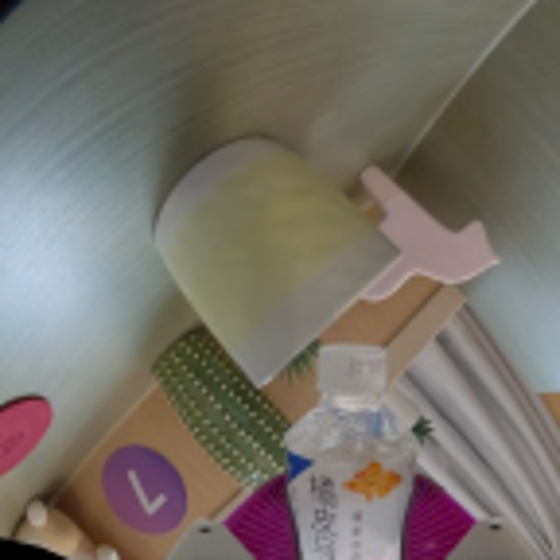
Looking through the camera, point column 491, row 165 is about 284 millimetres away.
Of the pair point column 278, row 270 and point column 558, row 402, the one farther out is point column 558, row 402.
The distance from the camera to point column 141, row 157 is 104 millimetres.
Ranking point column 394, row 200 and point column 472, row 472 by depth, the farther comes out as point column 472, row 472.
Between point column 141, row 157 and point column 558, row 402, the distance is 1092 millimetres.
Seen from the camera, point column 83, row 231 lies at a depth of 107 millimetres.
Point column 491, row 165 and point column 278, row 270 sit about 292 millimetres from each other.
